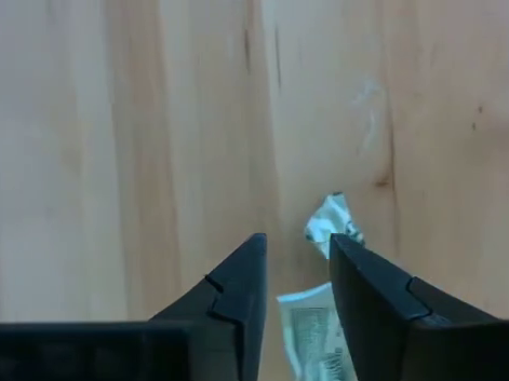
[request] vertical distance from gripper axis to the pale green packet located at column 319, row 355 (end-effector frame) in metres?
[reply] down by 0.041
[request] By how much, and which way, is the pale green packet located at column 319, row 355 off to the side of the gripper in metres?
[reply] right by 0.006
